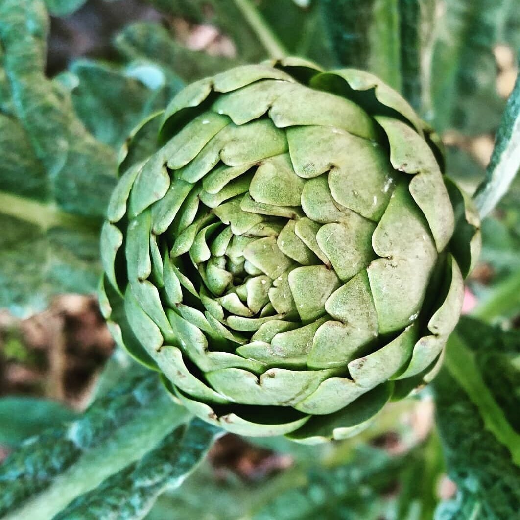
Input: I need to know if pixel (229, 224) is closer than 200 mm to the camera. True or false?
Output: False
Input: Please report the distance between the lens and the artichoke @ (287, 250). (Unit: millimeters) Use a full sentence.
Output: The artichoke @ (287, 250) is at a depth of 258 mm.
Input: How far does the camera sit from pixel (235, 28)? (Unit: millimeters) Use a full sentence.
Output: From where the picture was taken, pixel (235, 28) is about 380 mm away.
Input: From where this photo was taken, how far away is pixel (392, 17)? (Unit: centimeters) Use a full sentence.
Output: The distance from the camera to pixel (392, 17) is 31.3 cm.
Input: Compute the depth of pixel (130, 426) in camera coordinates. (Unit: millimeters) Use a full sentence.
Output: The z-distance from the camera to pixel (130, 426) is 306 mm.
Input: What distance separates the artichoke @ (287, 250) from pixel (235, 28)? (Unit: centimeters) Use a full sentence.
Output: The artichoke @ (287, 250) and pixel (235, 28) are 15.1 cm apart.
